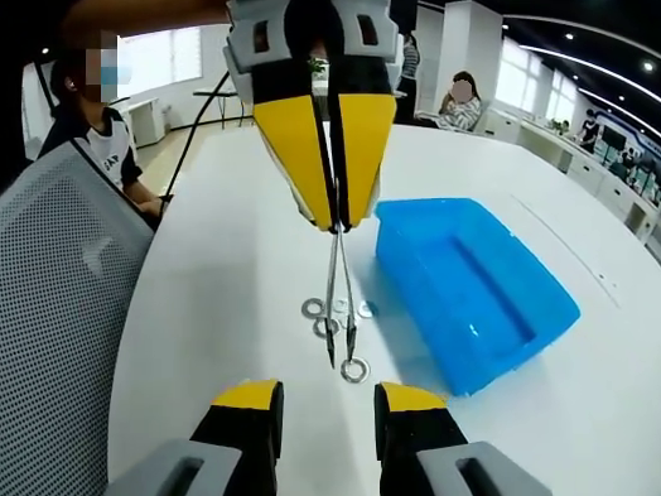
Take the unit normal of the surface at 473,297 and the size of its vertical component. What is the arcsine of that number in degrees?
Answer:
89
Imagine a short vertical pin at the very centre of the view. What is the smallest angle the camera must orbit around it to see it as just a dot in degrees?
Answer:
51
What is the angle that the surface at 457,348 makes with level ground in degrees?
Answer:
87
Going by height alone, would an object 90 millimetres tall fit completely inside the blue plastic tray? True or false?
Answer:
false
